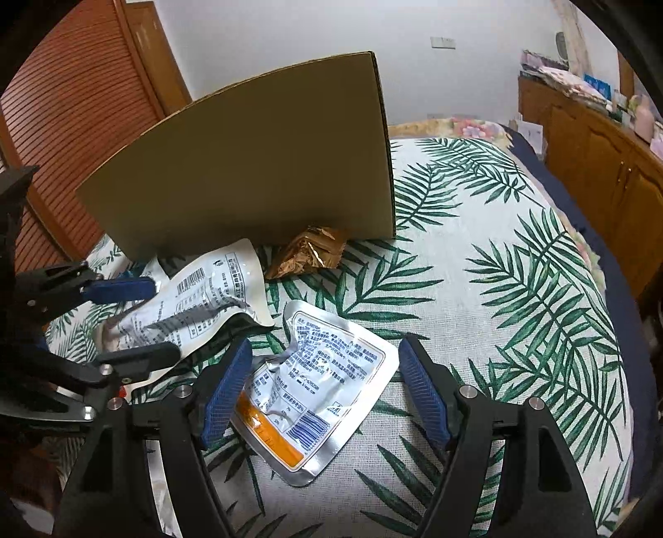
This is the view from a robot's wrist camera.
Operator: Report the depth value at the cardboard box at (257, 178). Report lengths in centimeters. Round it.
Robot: 15
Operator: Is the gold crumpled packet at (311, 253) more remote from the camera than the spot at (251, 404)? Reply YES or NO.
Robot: YES
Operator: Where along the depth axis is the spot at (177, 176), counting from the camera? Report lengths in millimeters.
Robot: 148
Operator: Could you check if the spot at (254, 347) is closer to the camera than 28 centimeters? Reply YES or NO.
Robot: YES
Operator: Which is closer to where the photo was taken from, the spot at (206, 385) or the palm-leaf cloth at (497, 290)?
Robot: spot at (206, 385)
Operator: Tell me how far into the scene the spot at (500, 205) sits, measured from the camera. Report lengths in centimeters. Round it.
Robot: 17
